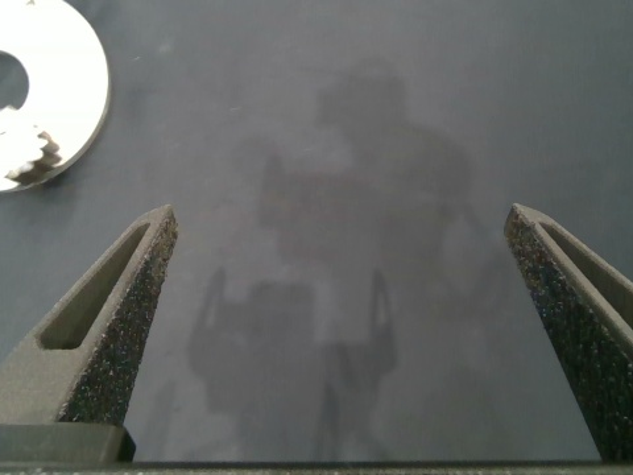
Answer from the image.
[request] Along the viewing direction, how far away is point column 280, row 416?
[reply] Somewhere near 0.269 m.
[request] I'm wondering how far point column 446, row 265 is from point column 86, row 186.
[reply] It's about 0.242 m.
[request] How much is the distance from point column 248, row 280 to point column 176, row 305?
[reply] It's about 0.049 m.
